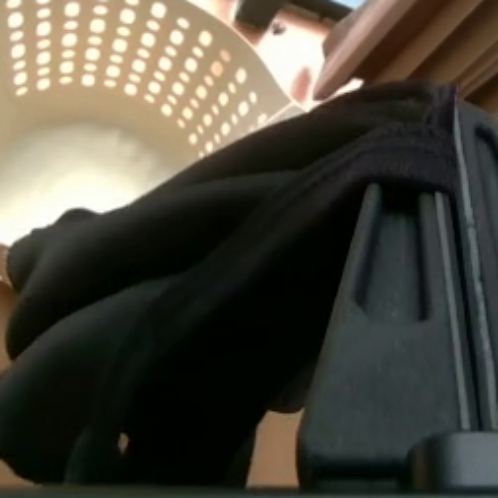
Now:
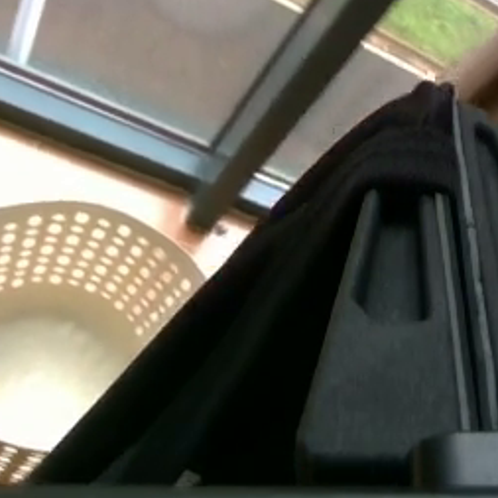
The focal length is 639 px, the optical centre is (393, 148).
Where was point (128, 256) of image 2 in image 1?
[168, 45]
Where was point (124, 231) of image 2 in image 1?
[159, 10]
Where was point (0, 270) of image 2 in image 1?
[18, 66]
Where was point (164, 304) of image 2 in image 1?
[217, 103]
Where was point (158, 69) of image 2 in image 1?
out of view
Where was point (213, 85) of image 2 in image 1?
out of view
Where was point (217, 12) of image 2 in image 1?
out of view
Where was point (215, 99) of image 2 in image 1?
out of view
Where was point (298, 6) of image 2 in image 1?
out of view
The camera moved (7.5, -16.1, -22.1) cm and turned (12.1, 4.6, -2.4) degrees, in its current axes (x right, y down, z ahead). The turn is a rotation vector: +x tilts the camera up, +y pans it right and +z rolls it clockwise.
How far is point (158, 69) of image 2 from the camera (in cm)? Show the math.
Match in image 1: out of view, so can't triangulate
Depth ~ 130.7 cm
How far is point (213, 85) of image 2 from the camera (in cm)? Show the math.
Match in image 1: out of view, so can't triangulate
Depth ~ 132.6 cm
